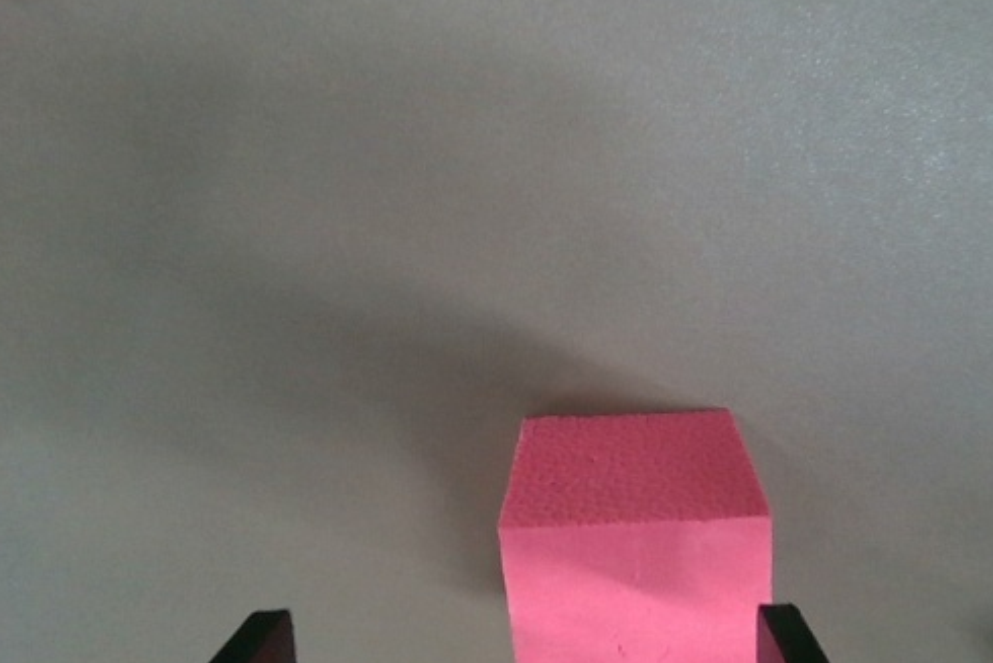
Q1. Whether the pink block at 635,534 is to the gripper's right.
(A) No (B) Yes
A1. B

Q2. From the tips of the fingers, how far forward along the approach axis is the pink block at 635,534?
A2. 0.9 centimeters

